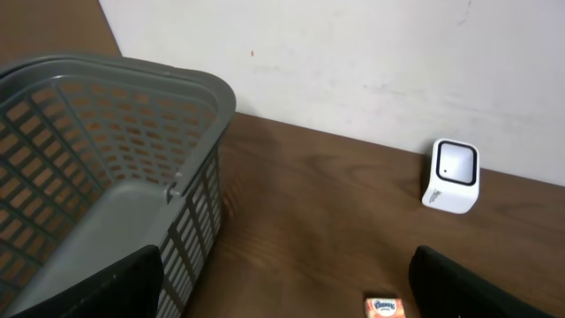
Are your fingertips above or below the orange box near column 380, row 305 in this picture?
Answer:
above
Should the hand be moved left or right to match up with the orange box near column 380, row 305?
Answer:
right
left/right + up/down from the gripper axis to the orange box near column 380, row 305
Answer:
right: 14.5 centimetres, then down: 31.6 centimetres
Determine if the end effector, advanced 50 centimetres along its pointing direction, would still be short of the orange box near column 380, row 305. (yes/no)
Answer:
no
